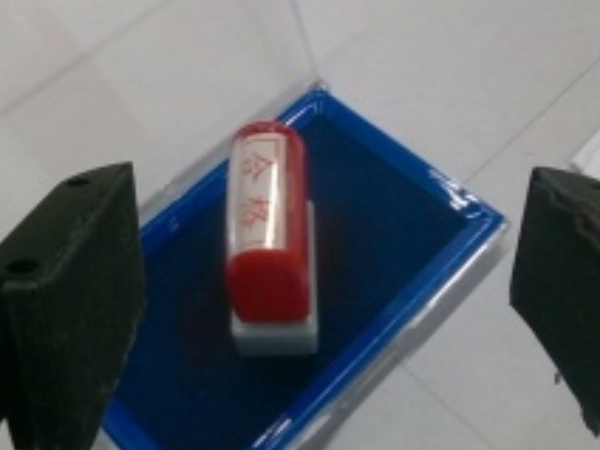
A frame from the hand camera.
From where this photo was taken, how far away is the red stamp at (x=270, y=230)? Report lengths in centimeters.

13.7 cm

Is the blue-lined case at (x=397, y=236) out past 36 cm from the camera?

Nope

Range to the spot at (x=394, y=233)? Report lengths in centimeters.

19.8 cm

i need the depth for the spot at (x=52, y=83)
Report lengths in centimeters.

18.8 cm

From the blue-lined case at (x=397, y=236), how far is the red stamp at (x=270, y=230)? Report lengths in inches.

2.8 in

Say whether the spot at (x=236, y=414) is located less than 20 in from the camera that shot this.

Yep

